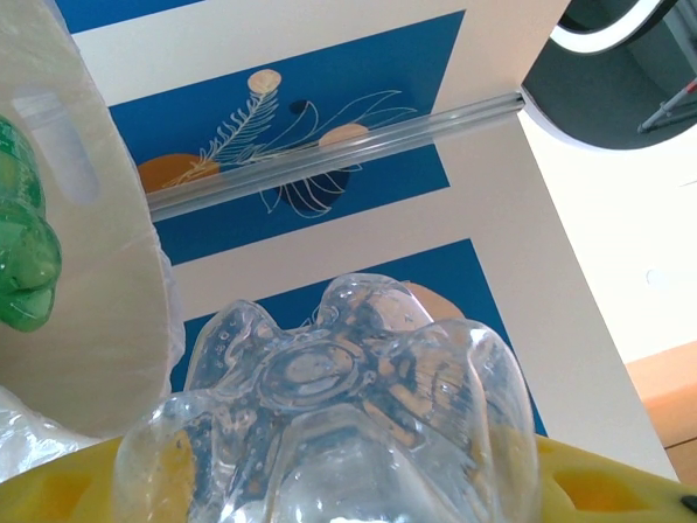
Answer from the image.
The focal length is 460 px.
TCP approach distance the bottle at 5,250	4 in
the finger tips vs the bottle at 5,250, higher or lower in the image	Lower
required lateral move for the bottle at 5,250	Left
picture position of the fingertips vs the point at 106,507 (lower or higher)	Higher
